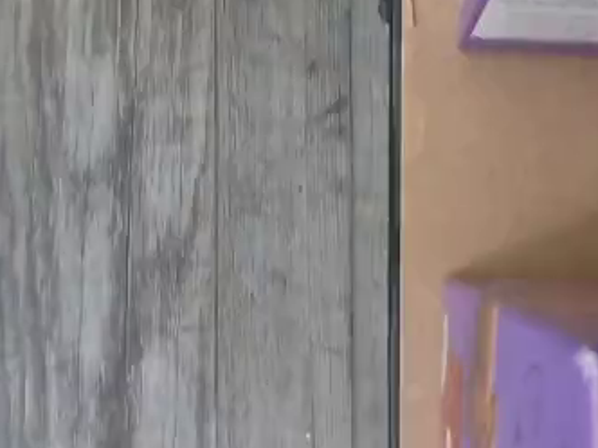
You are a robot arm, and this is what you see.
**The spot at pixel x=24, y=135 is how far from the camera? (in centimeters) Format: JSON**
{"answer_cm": 38.4}

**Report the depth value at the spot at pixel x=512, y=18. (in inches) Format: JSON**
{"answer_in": 10.2}

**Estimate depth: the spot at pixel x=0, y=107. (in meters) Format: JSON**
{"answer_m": 0.384}

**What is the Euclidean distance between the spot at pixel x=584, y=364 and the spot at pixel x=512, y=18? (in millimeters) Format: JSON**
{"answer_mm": 162}

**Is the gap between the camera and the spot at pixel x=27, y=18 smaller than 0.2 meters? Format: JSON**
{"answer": false}

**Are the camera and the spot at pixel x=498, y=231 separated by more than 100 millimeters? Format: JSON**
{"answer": true}

